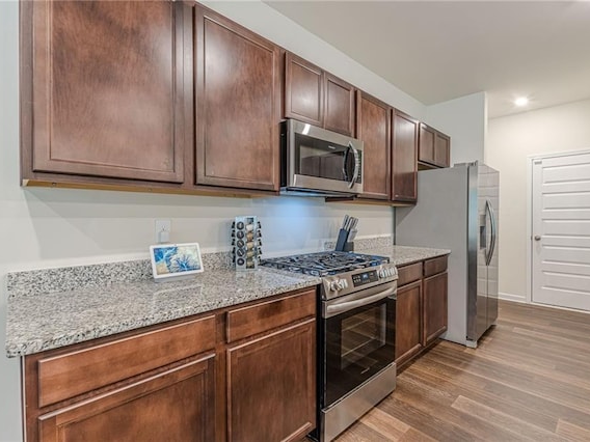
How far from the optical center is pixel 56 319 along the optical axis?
1.06m

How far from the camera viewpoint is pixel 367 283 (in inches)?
76.9

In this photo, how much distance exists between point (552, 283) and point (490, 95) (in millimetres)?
2695

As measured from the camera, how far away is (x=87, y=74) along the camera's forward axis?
126cm

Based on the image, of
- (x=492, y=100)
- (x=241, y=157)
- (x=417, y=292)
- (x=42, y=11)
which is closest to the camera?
(x=42, y=11)

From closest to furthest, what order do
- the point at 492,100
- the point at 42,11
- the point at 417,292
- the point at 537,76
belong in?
the point at 42,11, the point at 417,292, the point at 537,76, the point at 492,100

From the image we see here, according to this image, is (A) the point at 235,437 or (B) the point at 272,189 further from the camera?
(B) the point at 272,189

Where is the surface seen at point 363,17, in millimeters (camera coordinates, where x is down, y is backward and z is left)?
(-1579, -2414, -529)

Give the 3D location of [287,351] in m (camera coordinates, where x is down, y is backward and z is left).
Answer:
(0.65, -1.57, 0.04)

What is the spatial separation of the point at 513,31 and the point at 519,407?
9.40 ft

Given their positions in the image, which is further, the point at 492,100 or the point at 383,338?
the point at 492,100

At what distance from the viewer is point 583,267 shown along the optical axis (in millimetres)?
4008

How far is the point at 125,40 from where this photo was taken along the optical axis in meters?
1.36

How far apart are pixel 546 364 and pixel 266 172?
2.87 meters

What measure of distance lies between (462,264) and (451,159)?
1646 millimetres

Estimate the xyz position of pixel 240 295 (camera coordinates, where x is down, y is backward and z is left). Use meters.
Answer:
(0.32, -1.38, 0.24)

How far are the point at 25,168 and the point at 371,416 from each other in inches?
87.7

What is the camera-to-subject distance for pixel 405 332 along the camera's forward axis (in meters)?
2.53

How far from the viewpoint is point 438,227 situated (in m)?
3.17

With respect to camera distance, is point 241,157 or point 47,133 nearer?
point 47,133

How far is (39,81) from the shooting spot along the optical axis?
1.16 metres

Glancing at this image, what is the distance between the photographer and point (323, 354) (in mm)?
1716

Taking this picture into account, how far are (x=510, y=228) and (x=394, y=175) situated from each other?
9.28ft
